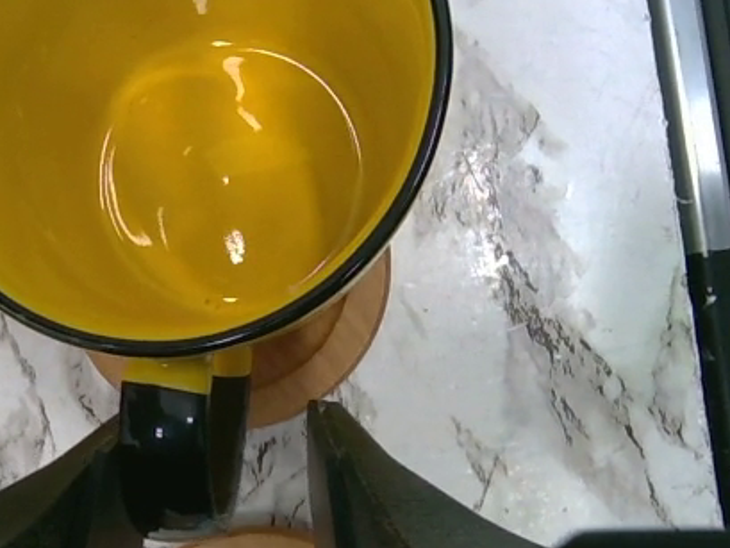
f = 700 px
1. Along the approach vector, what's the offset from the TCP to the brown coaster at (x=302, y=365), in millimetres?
Approx. 33 mm.
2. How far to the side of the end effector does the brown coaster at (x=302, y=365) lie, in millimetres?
Around 18 mm to the right.
